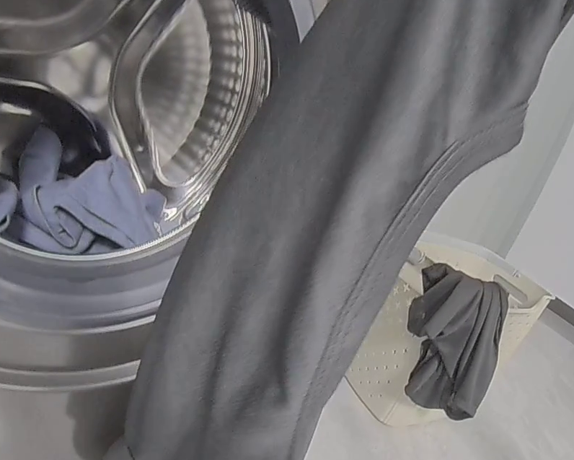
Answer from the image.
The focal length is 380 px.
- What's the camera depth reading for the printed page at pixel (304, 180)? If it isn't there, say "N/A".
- N/A
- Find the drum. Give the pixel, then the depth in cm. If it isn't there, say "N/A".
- (184, 55), 50.9 cm
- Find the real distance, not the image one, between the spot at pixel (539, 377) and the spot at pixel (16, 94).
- 157.4 cm
